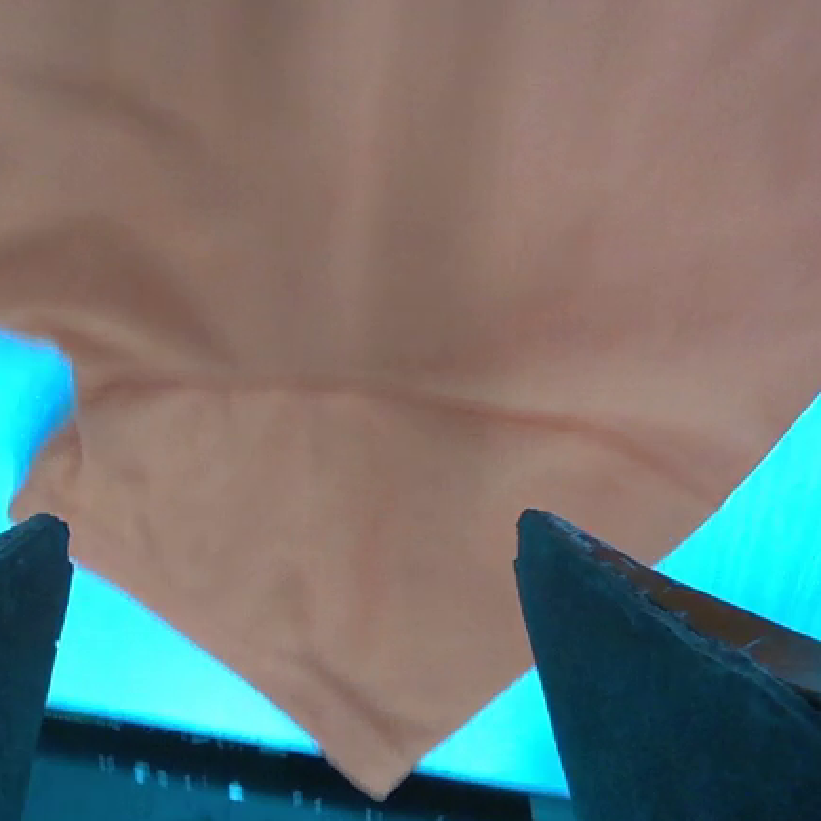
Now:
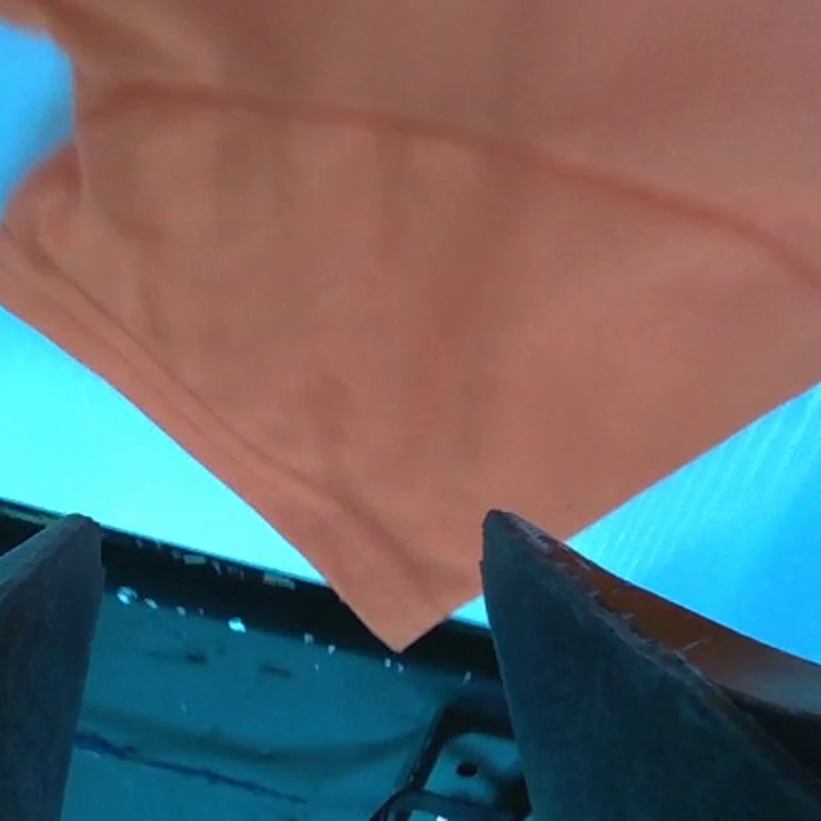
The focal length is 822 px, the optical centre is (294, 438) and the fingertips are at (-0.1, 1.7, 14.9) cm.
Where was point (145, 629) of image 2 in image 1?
[159, 803]
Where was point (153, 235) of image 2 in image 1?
[140, 480]
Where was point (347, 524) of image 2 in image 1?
[322, 688]
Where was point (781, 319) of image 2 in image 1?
[635, 495]
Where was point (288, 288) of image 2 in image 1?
[248, 509]
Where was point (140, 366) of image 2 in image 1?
[144, 576]
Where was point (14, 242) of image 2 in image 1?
[38, 493]
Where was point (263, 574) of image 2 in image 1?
[259, 748]
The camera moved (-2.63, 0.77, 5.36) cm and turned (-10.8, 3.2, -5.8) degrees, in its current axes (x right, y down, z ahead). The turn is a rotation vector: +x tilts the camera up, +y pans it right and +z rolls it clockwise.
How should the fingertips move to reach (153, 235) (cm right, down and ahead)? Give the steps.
Same point in image 1: (140, 480)
Lens distortion: small
With the camera's turn undone = (140, 480) rotated by (10.8, -3.2, 5.8) degrees = (94, 305)
Disparity in y = 305 - 235 = 70 px
Pixels from centre = 305 - 438 = -133 px
Depth = (focal length × move down - pixels from centre × move ahead) / disparity = (822 × 0.77 - (-133) × 5.36) / 70 = (632.94 - (-712.88)) / 70 = 1345.82 / 70 = 19.2 cm
Right of the camera = (x - centre x) × depth / focal length = (153 - 294) × 19.2 / 822 = -3.3 cm
Down from the camera = (y - centre y) × depth / focal length = (235 - 438) × 19.2 / 822 = -4.7 cm
From the fingertips = (right, down, depth) - fingertips = (-3.3, -4.7, 19.2) - (-0.1, 1.7, 14.9) = (-3.2, -6.4, 4.3) cm
Between the fingers? no
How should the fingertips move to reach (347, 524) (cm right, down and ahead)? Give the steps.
Same point in image 1: (322, 688)
Lens distortion: small
With the camera's turn undone = (322, 688) rotated by (10.8, -3.2, 5.8) degrees = (259, 526)
Disparity in x = 259 - 347 = -88 px
Pixels from centre = 259 - 294 = -35 px
Depth = (focal length × move right - pixels from centre × move ahead) / disparity = (822 × (-2.63) - (-35) × 5.36) / (-88) = (-2161.86 - (-187.6)) / (-88) = -1974.26 / (-88) = 22.4 cm
Right of the camera = (x - centre x) × depth / focal length = (347 - 294) × 22.4 / 822 = 1.4 cm
Down from the camera = (y - centre y) × depth / focal length = (524 - 438) × 22.4 / 822 = 2.3 cm
From the fingertips = (right, down, depth) - fingertips = (1.4, 2.3, 22.4) - (-0.1, 1.7, 14.9) = (1.5, 0.6, 7.5) cm
Between the fingers? no
